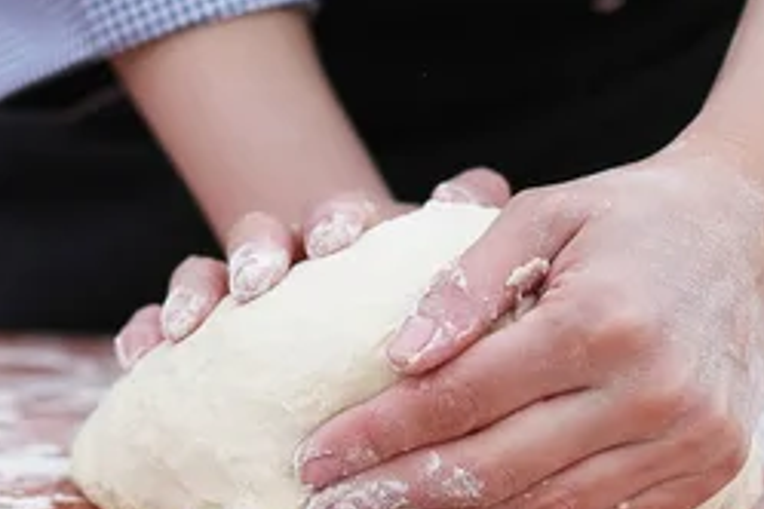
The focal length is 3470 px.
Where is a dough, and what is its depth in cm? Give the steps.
Location: (286, 390)
Edges: (78, 440), (759, 458)
Span in pixels = √((759 - 78)² + (458 - 440)²) = 681 px
Actual span ≈ 23.0 cm
Distance = focal length · actual span / span in pixels = 3470 · 23.0 / 681 = 117.2 cm
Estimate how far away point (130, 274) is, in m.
1.575
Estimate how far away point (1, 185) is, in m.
1.591
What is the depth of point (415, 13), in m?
1.486
